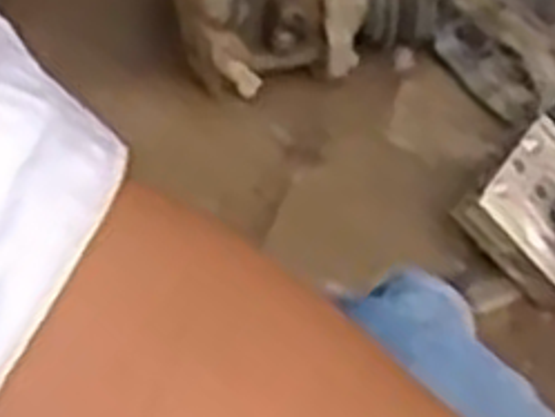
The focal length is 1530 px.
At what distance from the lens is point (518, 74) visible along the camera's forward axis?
1032mm

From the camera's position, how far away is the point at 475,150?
40.77 inches

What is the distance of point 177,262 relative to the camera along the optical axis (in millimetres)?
346

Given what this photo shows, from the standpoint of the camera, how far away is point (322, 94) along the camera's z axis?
1.076 meters

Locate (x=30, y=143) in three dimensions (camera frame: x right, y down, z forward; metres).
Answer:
(-0.054, -0.014, 0.345)

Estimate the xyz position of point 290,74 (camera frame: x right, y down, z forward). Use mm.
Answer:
(10, -93, 1071)

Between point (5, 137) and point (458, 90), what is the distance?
741mm

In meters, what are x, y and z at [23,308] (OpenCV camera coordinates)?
(-0.054, 0.021, 0.334)

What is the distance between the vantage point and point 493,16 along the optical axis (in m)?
1.012

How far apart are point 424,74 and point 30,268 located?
2.485ft

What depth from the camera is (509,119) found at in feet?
3.395

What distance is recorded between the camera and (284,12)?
3.219 feet

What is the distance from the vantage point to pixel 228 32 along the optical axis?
3.224ft

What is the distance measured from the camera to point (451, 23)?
1.052 meters
